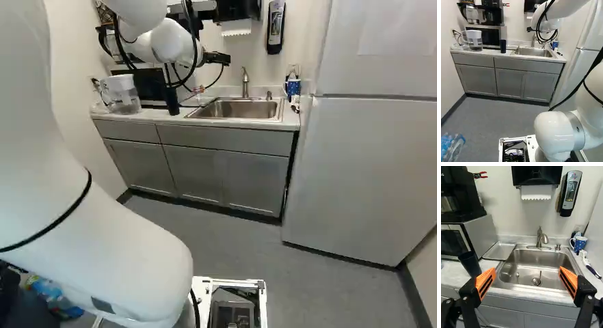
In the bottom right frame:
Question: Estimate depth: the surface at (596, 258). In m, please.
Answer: 0.532 meters

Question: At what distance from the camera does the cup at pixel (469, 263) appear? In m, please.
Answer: 0.481 meters

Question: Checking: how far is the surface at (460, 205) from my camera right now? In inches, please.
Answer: 23.9 inches

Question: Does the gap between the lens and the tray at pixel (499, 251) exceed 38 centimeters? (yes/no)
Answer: Yes

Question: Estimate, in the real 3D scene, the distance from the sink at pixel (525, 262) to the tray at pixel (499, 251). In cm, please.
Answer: 29.8 centimeters

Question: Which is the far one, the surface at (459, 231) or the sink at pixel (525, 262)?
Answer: The sink at pixel (525, 262)

